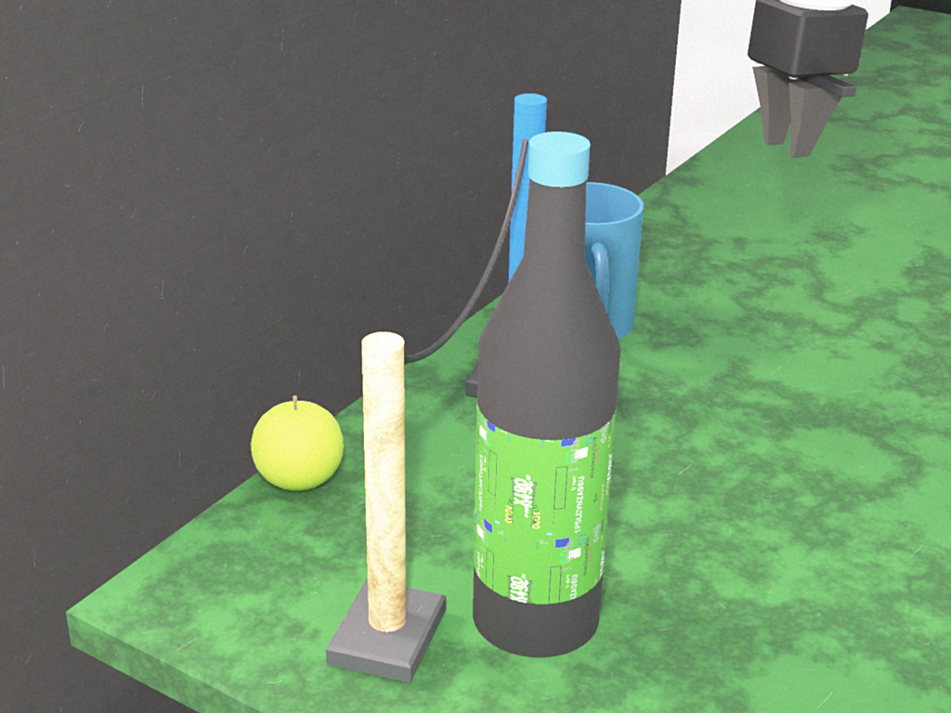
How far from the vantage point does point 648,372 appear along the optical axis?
1.114m

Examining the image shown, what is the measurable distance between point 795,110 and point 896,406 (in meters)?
0.303

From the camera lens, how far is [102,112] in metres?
1.228

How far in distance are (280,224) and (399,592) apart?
0.737m

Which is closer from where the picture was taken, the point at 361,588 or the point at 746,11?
the point at 361,588

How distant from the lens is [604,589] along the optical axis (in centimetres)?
88.8

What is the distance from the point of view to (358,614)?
2.758ft

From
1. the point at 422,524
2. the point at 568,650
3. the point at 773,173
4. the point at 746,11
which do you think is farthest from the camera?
the point at 746,11

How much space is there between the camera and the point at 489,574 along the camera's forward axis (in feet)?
2.688

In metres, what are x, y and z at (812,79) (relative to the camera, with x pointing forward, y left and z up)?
(0.865, -0.202, 0.166)

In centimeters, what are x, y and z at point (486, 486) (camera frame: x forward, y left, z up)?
(79.4, -0.6, -7.1)

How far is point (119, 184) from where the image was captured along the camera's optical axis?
49.99 inches

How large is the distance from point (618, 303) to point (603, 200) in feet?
0.296

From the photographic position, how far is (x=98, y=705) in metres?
1.458

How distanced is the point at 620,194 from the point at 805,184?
353 millimetres

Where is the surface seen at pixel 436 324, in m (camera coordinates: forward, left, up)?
(1.823, 0.049, 0.040)

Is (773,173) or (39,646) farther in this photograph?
(773,173)

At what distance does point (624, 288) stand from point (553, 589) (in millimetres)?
384

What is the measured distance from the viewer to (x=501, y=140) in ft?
6.003

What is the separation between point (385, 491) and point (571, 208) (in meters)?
0.185

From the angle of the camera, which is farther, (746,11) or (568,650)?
(746,11)

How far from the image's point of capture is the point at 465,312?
895mm

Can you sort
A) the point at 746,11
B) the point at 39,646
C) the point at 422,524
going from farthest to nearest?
1. the point at 746,11
2. the point at 39,646
3. the point at 422,524
